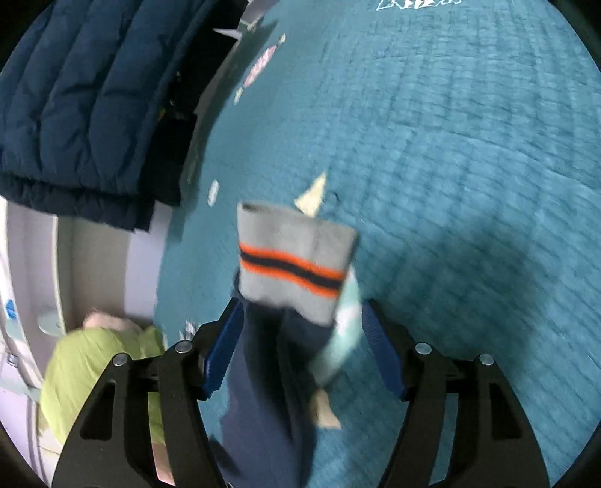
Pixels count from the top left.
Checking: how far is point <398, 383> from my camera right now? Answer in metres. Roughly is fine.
0.06 metres.
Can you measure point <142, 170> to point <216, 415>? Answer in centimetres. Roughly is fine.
50 centimetres.
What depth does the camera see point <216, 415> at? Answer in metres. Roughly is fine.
0.32 metres.
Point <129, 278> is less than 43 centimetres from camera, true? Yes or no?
No.
